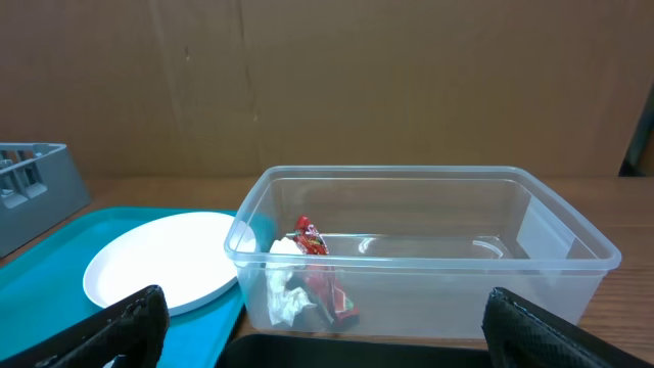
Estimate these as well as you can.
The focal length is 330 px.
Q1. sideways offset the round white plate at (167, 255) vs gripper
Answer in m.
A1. From here, 0.197 metres to the left.

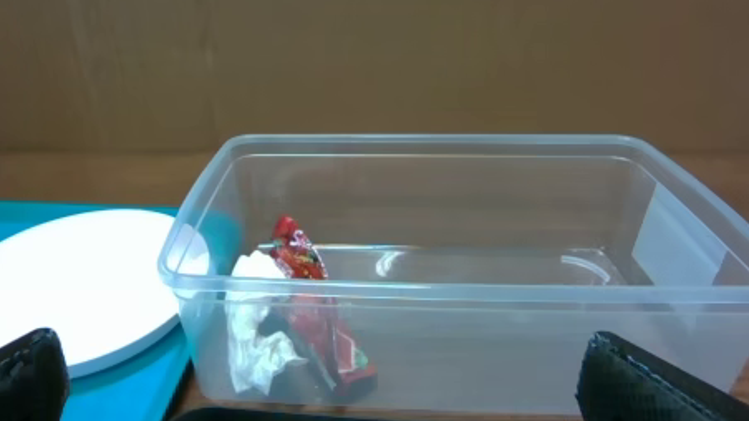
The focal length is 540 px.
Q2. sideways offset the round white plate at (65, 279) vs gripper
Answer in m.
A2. From here, 0.197 metres to the left.

